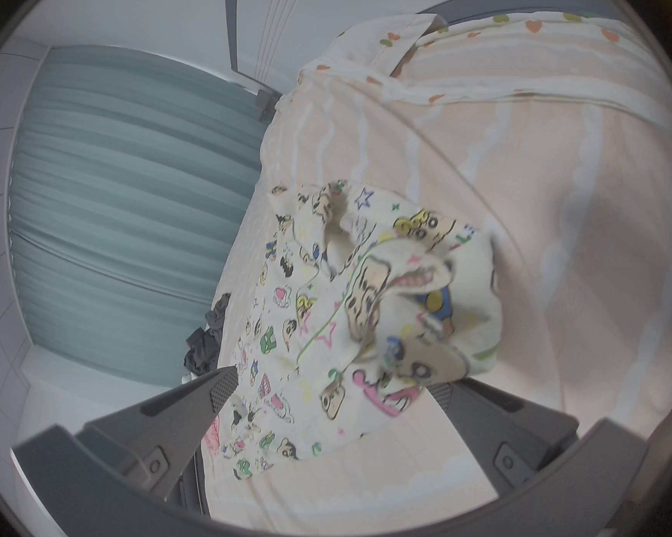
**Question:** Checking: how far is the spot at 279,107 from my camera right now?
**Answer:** ~52.2 centimetres

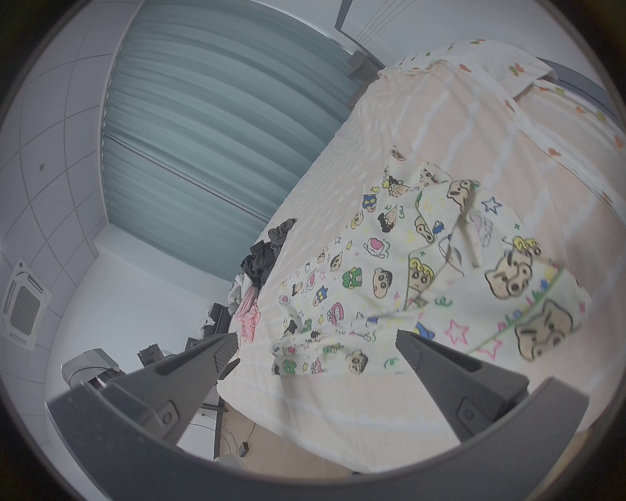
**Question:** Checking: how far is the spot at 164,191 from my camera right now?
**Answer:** ~151.3 centimetres

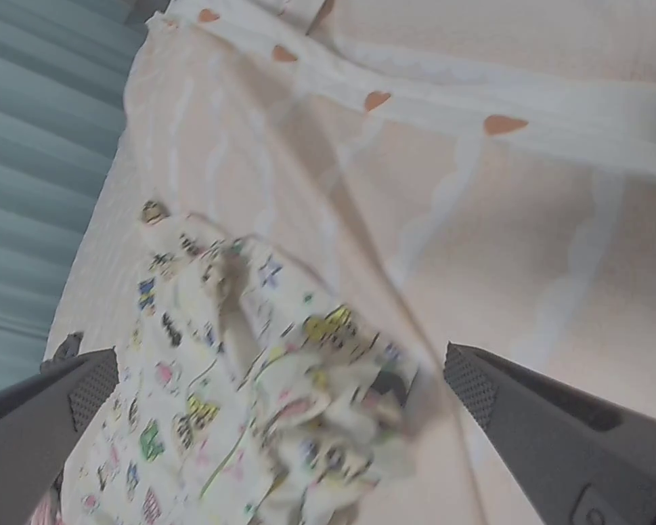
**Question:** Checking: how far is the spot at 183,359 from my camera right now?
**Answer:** ~34.7 centimetres

